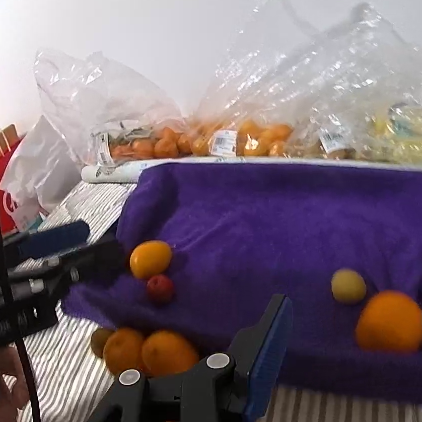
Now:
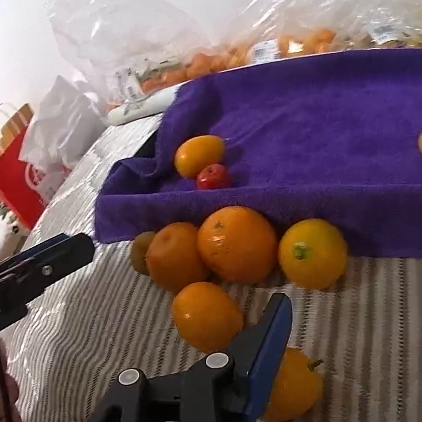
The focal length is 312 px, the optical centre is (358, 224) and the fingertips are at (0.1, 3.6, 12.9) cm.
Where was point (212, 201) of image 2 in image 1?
[155, 319]
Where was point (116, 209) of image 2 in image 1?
[80, 295]
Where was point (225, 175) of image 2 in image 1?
[168, 287]
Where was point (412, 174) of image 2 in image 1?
[321, 318]
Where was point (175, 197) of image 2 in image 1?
[126, 309]
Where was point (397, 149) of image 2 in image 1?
[316, 284]
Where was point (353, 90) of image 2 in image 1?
[294, 203]
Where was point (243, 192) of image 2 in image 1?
[179, 315]
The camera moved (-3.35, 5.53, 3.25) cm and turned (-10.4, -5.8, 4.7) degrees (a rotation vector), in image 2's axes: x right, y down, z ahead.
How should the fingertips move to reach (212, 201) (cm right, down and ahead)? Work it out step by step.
In image 1: (155, 319)
Lens distortion: too large to triangulate
Depth by eye ≈ 15.4 cm
Right of the camera ≈ -7.8 cm
Down from the camera ≈ -1.2 cm
Offset = (right, down, depth) - fingertips = (-7.8, -1.2, 15.4) - (0.1, 3.6, 12.9) = (-7.9, -4.8, 2.5) cm
Would the fingertips close on that exact spot? no
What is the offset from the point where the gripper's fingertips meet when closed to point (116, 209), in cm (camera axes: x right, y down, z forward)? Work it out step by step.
In image 1: (80, 295)
Lens distortion: too large to triangulate
Depth by eye ≈ 17.4 cm
Right of the camera ≈ -17.4 cm
Down from the camera ≈ -1.1 cm
Offset = (right, down, depth) - fingertips = (-17.4, -1.1, 17.4) - (0.1, 3.6, 12.9) = (-17.5, -4.7, 4.5) cm
Would the fingertips close on that exact spot? no
